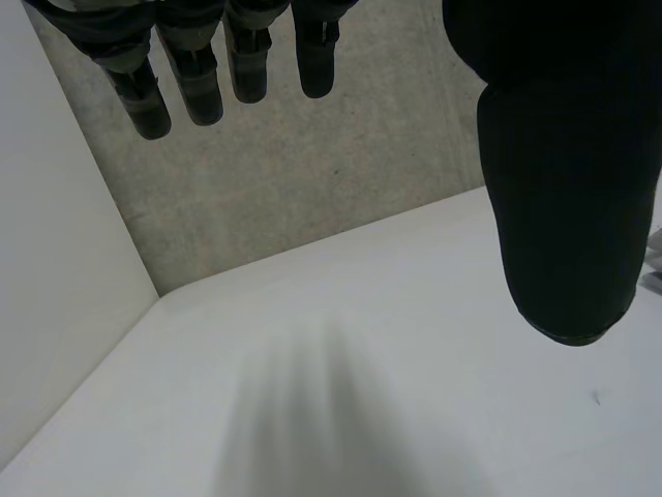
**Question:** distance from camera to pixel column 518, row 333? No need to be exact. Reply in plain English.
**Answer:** The distance from the camera to pixel column 518, row 333 is 28 centimeters.

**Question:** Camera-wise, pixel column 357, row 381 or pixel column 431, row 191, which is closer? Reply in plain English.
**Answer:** Weighing pixel column 357, row 381 against pixel column 431, row 191 for camera distance, the nearer is pixel column 357, row 381.

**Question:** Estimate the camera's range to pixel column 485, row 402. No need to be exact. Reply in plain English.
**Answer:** Looking through the camera, pixel column 485, row 402 is about 23 centimeters away.

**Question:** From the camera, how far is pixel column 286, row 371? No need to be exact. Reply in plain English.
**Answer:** Relative to the camera, pixel column 286, row 371 sits at a depth of 34 centimeters.

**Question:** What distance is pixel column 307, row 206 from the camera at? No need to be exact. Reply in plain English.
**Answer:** Looking through the camera, pixel column 307, row 206 is about 69 centimeters away.

